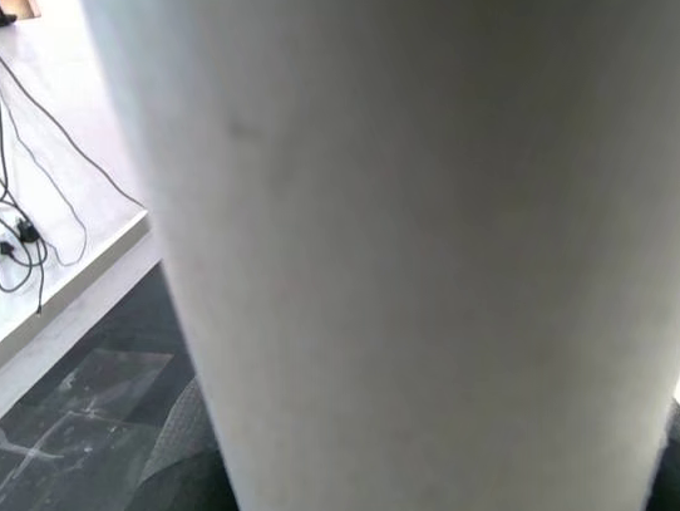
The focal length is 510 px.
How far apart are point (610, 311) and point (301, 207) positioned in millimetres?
30

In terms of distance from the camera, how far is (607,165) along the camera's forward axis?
0.130 ft

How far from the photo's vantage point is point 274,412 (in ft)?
0.186

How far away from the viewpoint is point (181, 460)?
0.065 m

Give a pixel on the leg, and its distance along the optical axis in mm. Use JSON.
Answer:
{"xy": [442, 225], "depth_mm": 42}

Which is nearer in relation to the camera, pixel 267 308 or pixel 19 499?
pixel 267 308

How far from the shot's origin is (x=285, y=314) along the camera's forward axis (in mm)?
50

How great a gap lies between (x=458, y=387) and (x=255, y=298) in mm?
22

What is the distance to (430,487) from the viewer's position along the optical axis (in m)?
0.056

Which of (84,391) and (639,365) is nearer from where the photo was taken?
(639,365)

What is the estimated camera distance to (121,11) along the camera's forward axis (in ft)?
0.141

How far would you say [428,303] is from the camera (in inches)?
1.79

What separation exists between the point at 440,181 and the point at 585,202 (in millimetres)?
12

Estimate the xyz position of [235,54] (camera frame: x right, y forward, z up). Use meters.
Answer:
(-0.008, 0.040, 0.016)

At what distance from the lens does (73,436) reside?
1151 millimetres

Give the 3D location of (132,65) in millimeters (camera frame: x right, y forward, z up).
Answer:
(-19, 45, 17)

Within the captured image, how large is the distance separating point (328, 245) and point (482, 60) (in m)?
0.020

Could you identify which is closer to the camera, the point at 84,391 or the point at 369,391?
the point at 369,391
